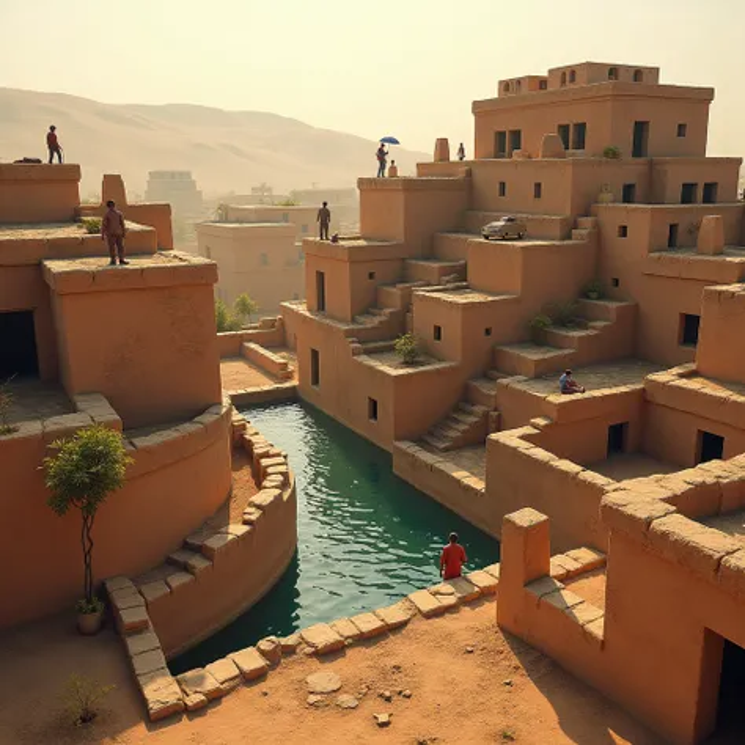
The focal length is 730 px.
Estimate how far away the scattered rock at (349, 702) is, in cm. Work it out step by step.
Opposite edges: (336, 702), (359, 702)
Real span ≈ 27.1 cm
Span in the image = 359 - 336 = 23 px
Depth = focal length × real span / span in the image = 730 × 27.1 / 23 = 860.1 cm
